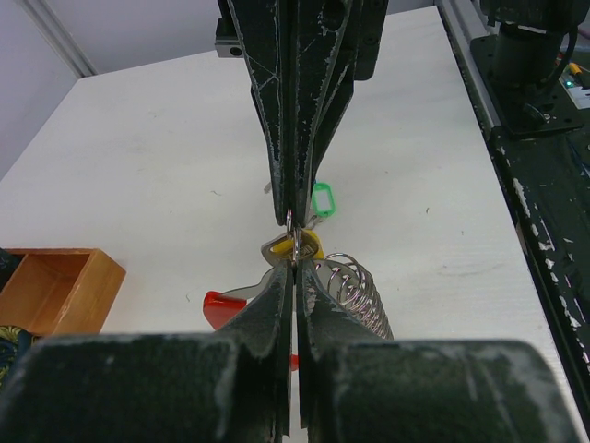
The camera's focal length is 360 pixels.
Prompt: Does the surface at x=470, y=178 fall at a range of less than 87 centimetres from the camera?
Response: yes

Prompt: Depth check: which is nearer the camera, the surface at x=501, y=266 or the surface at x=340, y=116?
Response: the surface at x=340, y=116

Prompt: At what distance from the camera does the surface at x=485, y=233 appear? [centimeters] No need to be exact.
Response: roughly 32 centimetres

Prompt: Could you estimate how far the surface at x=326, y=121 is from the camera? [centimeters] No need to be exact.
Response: roughly 17 centimetres

